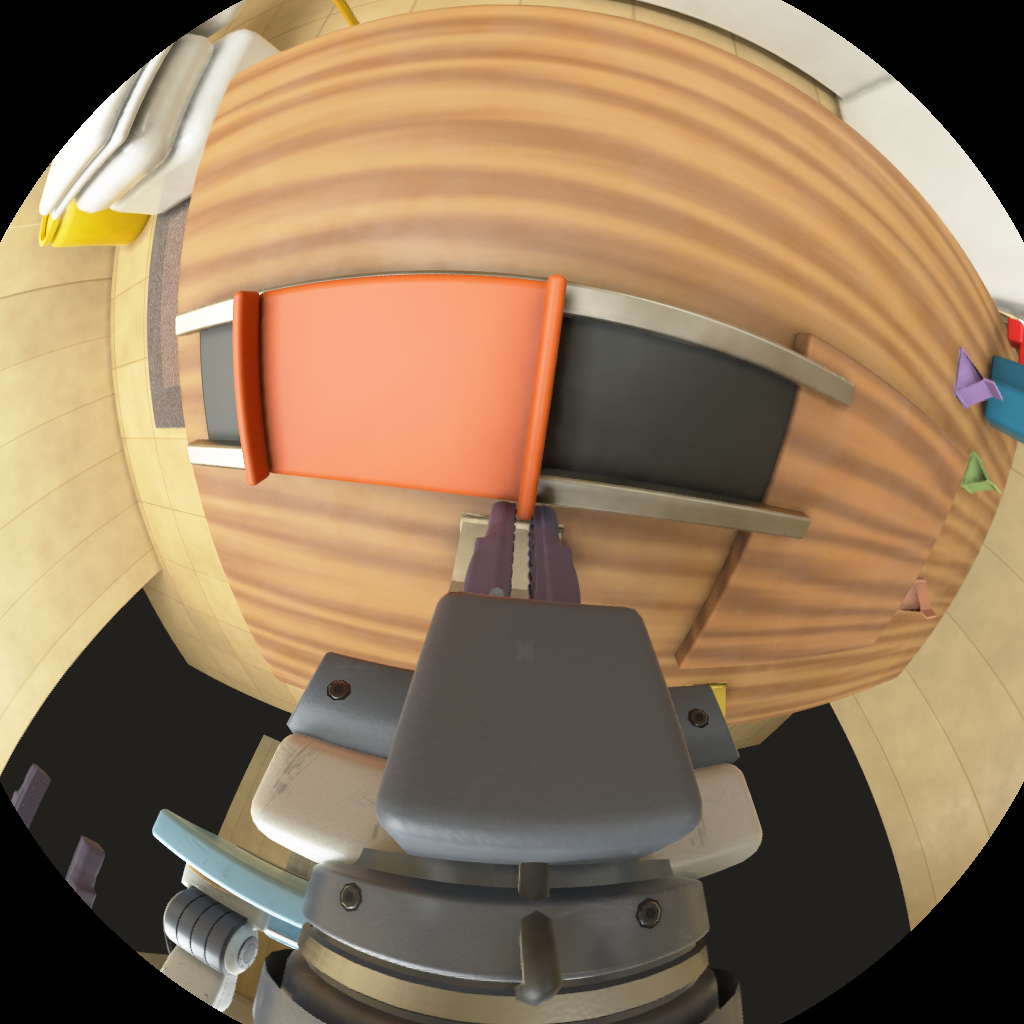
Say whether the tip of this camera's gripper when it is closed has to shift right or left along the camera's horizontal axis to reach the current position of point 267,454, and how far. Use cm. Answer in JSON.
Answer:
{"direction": "left", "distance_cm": 13.7}

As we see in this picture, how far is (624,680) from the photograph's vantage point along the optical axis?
0.037 meters

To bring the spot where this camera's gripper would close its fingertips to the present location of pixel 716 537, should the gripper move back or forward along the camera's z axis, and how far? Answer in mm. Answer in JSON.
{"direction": "forward", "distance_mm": 34}

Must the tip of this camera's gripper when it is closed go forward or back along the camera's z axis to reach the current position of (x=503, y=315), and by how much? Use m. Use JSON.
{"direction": "back", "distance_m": 0.045}

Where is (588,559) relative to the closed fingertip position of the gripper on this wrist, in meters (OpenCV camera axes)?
(0.043, 0.026, 0.046)

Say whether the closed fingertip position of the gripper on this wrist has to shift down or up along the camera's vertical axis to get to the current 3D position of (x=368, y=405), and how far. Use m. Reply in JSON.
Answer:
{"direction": "up", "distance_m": 0.051}

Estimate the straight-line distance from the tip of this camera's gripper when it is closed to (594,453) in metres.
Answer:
0.049

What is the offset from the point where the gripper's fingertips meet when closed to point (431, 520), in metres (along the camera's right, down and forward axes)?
(-0.054, 0.002, 0.039)

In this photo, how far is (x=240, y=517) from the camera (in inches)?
8.52

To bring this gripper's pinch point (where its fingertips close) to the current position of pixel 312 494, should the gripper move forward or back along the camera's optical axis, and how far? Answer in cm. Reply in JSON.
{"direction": "forward", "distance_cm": 3.5}

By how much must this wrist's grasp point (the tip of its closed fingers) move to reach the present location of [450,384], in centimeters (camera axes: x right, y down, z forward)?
(-3.1, -5.7, -3.1)

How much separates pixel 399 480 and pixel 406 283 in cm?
9.0

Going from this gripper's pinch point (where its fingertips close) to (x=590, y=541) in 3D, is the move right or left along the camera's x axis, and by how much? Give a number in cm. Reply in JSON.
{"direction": "right", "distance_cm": 4.3}

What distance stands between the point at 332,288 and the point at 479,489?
0.382ft

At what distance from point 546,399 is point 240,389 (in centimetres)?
14.2

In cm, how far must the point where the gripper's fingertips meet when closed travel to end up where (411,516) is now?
7.7

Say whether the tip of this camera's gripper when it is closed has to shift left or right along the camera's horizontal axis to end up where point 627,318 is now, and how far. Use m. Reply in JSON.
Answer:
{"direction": "right", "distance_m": 0.044}

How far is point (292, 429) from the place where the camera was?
0.486 ft

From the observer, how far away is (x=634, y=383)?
0.501 feet

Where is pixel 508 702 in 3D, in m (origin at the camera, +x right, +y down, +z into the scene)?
(0.000, 0.020, 0.033)
